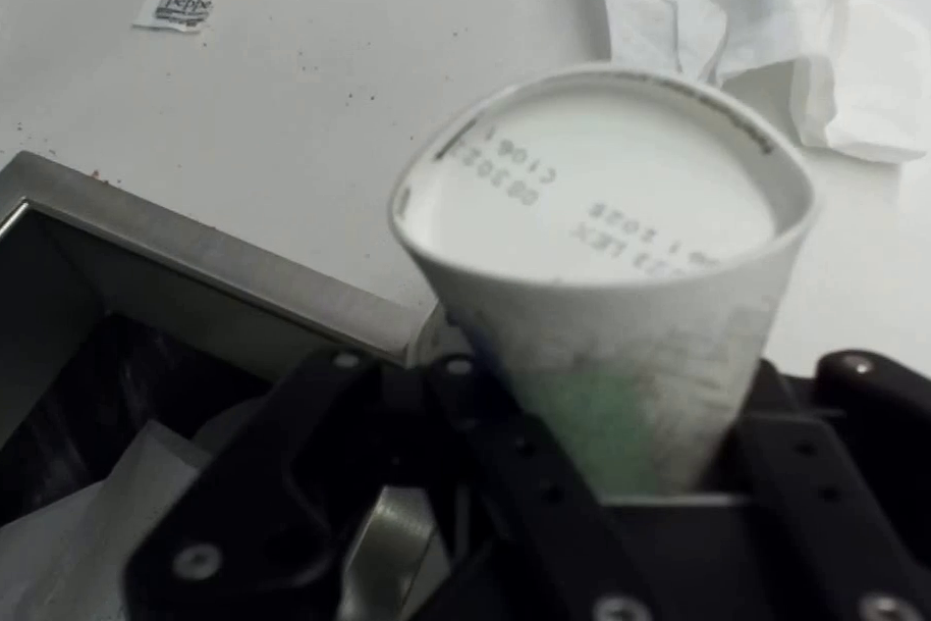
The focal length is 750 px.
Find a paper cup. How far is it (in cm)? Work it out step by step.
Position in the image: (605, 201)
Endpoints: (498, 92), (750, 384)
Span in pixels = sqrt((750 - 498)^2 + (384 - 92)^2) = 386 px
True span ≈ 6.5 cm
Distance = focal length * true span / span in pixels = 750 * 6.5 / 386 = 12.6 cm
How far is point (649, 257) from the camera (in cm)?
11.6
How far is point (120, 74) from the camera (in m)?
0.288
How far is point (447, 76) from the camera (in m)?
0.289
